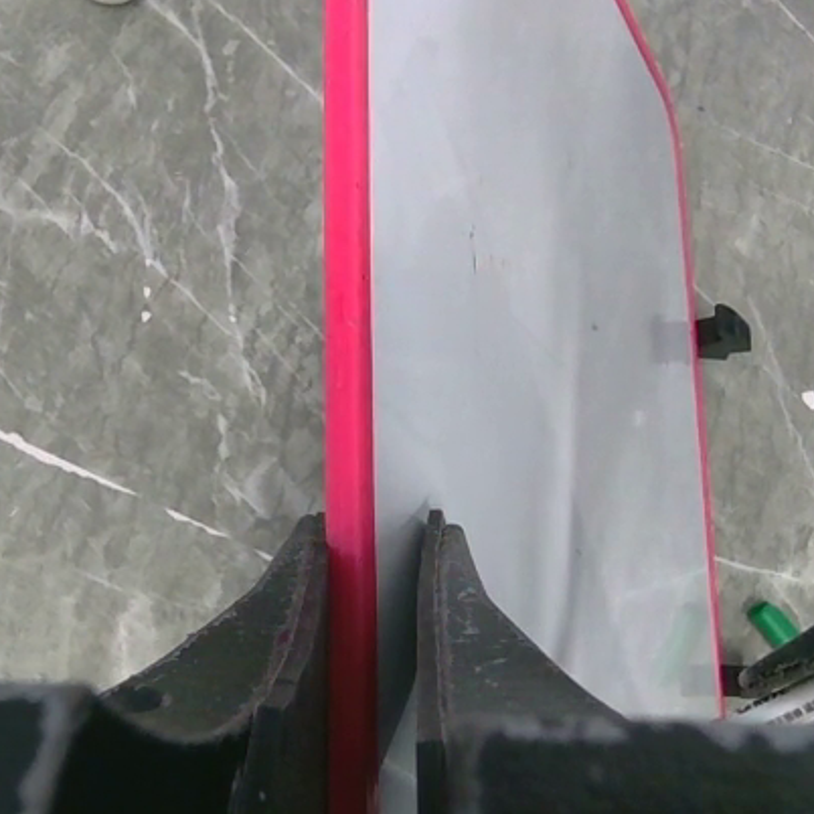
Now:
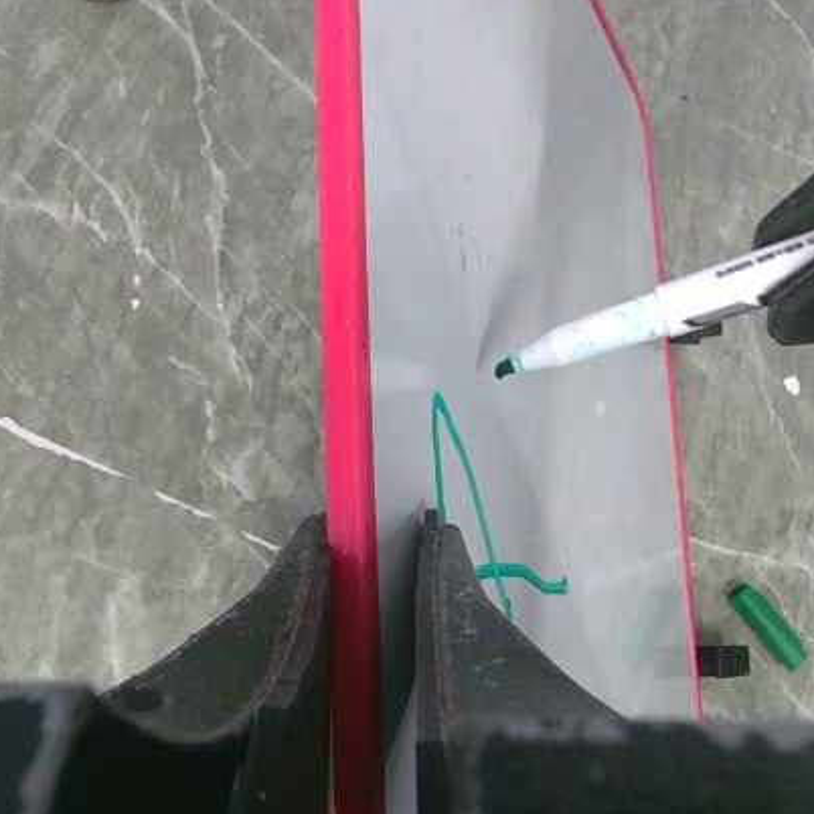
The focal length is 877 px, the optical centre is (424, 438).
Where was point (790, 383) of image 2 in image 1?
[808, 397]
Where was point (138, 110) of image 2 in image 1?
[148, 118]
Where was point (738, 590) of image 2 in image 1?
[758, 608]
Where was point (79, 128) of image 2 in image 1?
[88, 136]
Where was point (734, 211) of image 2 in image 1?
[750, 223]
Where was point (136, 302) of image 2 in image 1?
[147, 315]
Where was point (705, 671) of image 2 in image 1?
[728, 690]
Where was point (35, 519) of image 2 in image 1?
[43, 538]
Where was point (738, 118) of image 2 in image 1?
[754, 129]
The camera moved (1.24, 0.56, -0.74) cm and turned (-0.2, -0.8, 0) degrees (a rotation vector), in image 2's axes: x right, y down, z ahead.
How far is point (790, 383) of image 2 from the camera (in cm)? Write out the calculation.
In image 1: (808, 397)
Lens distortion: small
Without the rotation = (808, 397) rotated by (0.2, 0.8, 0) degrees = (823, 394)
Parallax in x = 823 - 790 = 33 px
Pixels from centre = 823 - 424 = 399 px
Depth = (focal length × move right - pixels from centre × move ahead) / parallax = (877 × 1.24 - 399 × (-0.74)) / 33 = (1087.48 - (-295.26)) / 33 = 1382.74 / 33 = 41.9 cm
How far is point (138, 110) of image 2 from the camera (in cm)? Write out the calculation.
In image 1: (148, 118)
Lens distortion: small
Without the rotation = (148, 118) rotated by (0.2, 0.8, 0) degrees = (161, 116)
Parallax in x = 161 - 138 = 23 px
Pixels from centre = 161 - 424 = -263 px
Depth = (focal length × move right - pixels from centre × move ahead) / parallax = (877 × 1.24 - (-263) × (-0.74)) / 23 = (1087.48 - 194.62) / 23 = 892.86 / 23 = 38.8 cm
